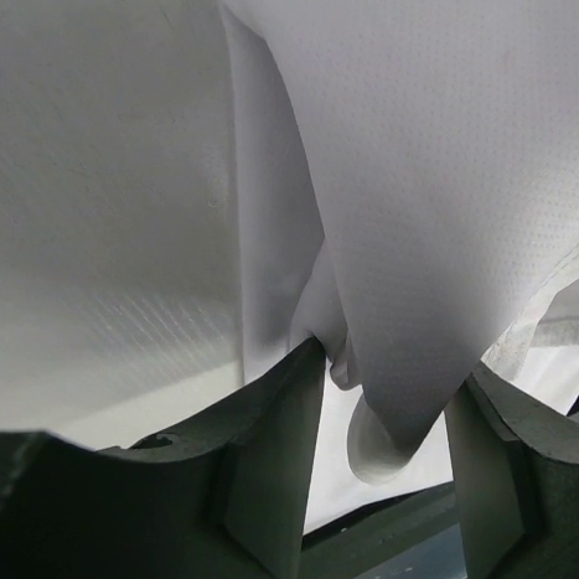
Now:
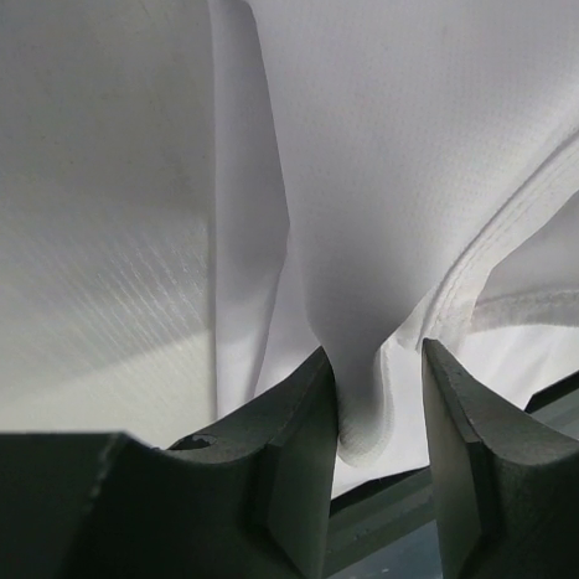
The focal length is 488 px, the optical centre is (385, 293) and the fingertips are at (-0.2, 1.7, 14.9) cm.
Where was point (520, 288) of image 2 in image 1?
out of view
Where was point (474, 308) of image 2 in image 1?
[534, 329]
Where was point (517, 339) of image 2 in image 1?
[559, 351]
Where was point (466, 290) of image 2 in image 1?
[528, 316]
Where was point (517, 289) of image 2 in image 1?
out of view
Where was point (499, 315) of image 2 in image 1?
[561, 335]
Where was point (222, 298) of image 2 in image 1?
[249, 334]
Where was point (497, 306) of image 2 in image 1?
[560, 327]
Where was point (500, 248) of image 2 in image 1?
[566, 275]
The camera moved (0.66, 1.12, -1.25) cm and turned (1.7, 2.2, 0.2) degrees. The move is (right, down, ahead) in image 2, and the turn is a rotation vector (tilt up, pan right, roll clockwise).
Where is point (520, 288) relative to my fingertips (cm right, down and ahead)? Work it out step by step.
Same point in image 1: out of view, so can't triangulate
Depth: about 16.7 cm
Right of the camera = (x - centre x) * depth / focal length = (520 - 385) * 16.7 / 488 = 4.6 cm
Down from the camera = (y - centre y) * depth / focal length = (288 - 293) * 16.7 / 488 = -0.2 cm
Offset = (right, down, depth) - fingertips = (4.6, -0.2, 16.7) - (-0.2, 1.7, 14.9) = (4.8, -1.9, 1.8) cm
Between the fingers? no
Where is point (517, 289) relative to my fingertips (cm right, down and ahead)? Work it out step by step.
Same point in image 1: out of view, so can't triangulate
Depth: about 16.7 cm
Right of the camera = (x - centre x) * depth / focal length = (517 - 385) * 16.7 / 488 = 4.5 cm
Down from the camera = (y - centre y) * depth / focal length = (289 - 293) * 16.7 / 488 = -0.1 cm
Offset = (right, down, depth) - fingertips = (4.5, -0.1, 16.7) - (-0.2, 1.7, 14.9) = (4.7, -1.8, 1.8) cm
Between the fingers? no
